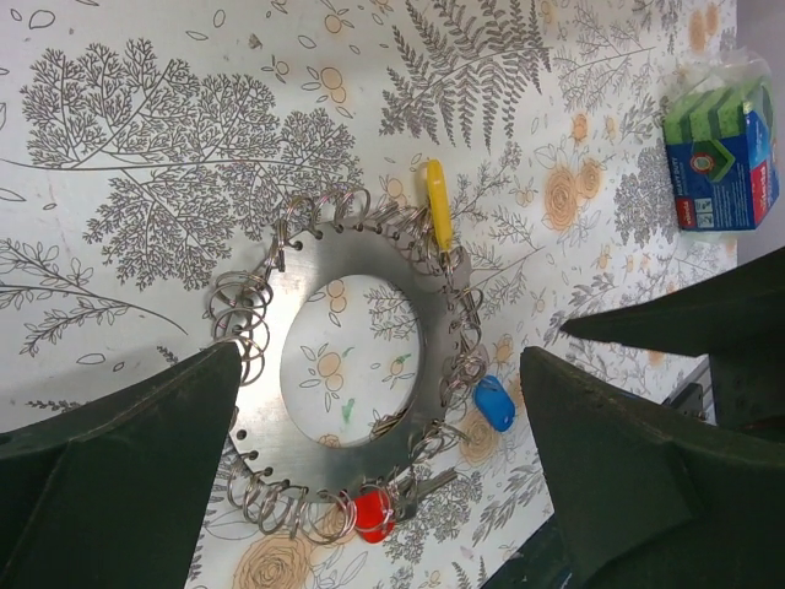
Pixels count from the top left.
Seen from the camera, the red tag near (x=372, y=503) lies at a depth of 251 millimetres.
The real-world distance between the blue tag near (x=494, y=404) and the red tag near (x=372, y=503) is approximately 101 millimetres.
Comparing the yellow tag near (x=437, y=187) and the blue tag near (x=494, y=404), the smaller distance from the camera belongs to the yellow tag.
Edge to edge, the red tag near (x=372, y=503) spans 17 millimetres.
